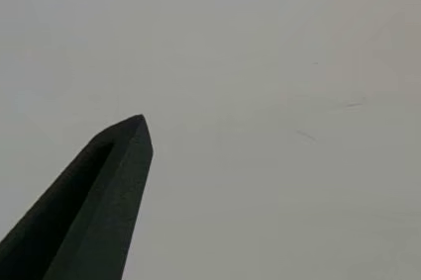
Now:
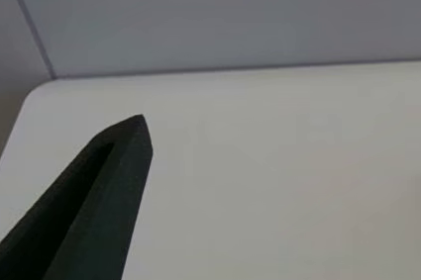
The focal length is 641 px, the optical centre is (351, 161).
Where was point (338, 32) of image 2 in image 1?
out of view
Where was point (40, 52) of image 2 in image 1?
out of view
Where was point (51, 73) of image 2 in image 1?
out of view
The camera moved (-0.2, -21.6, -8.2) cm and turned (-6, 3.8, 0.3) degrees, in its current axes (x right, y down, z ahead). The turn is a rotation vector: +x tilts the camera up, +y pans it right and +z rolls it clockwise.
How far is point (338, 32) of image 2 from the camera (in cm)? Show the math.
Match in image 1: out of view, so can't triangulate
Estimated depth: about 62.1 cm
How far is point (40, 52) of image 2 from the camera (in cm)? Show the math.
Match in image 1: out of view, so can't triangulate
Estimated depth: about 61.6 cm
